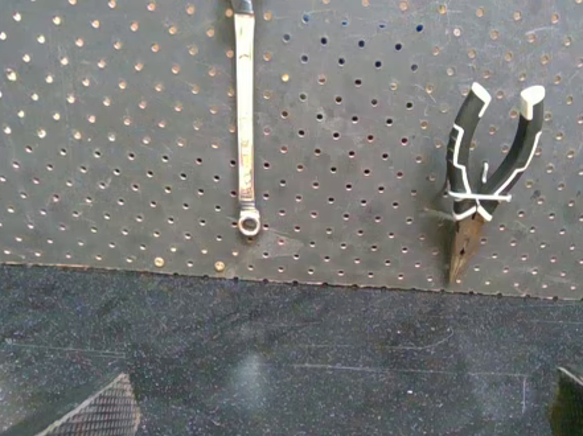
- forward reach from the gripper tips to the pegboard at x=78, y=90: 242 mm
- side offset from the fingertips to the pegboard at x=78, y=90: 200 mm to the left
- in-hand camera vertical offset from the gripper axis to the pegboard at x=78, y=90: 33 mm up
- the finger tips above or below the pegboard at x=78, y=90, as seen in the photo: below
